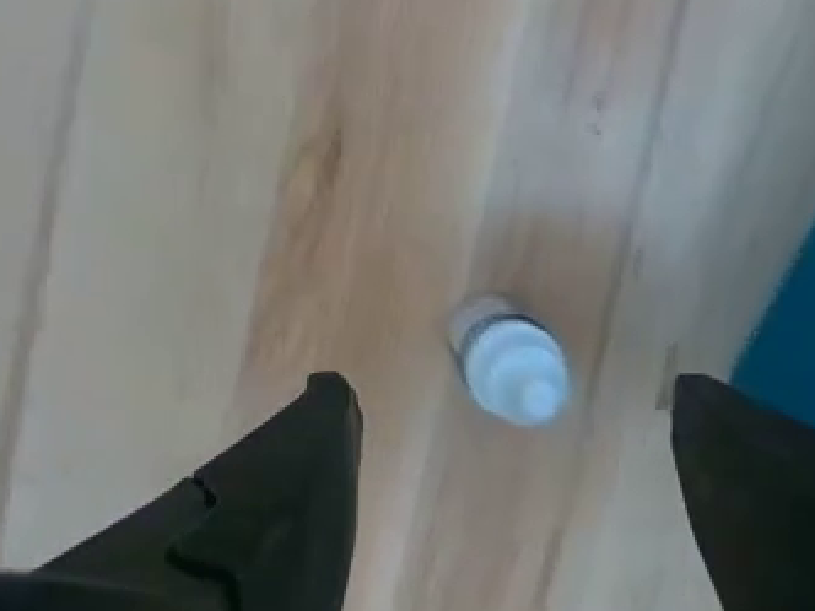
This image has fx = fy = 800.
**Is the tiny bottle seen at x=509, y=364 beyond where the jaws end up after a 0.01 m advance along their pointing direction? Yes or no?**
yes

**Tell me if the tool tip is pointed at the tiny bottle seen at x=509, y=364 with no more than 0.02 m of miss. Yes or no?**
yes

